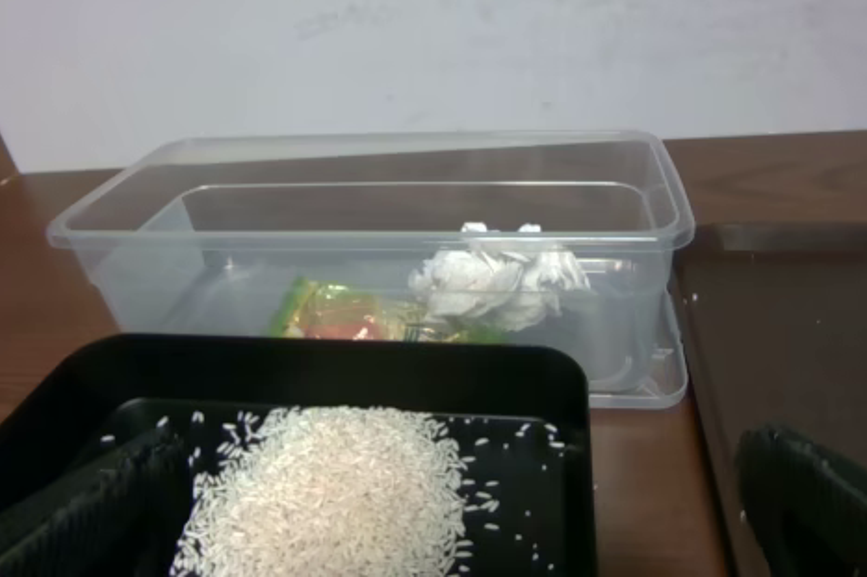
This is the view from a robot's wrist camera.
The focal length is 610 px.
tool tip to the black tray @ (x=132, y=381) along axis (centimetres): 19.8
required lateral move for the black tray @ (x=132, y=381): left
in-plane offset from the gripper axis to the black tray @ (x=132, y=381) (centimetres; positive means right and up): -18.5, -14.6
